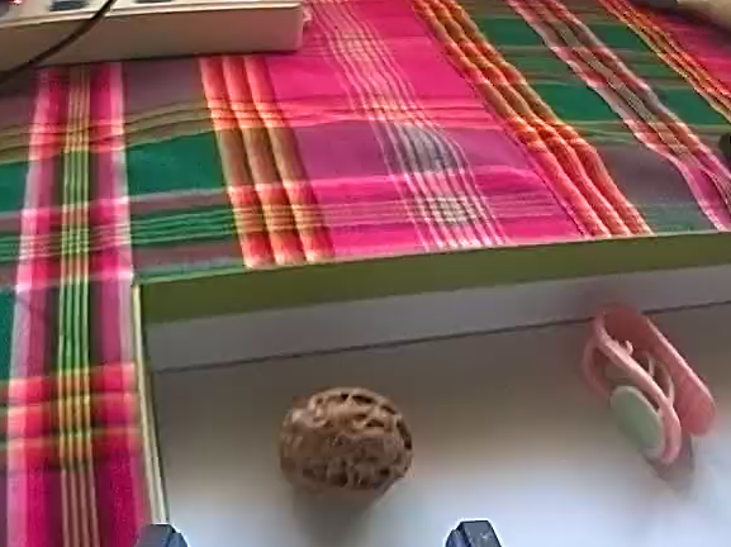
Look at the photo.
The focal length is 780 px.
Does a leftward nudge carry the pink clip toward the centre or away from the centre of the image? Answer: toward the centre
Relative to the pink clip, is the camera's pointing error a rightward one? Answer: no
